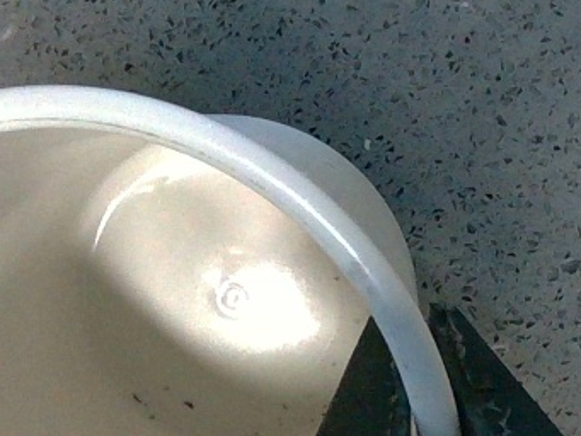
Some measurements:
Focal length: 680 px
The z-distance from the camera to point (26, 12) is 18 centimetres.
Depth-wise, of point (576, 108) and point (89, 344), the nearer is point (89, 344).
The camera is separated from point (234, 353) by 16 centimetres.
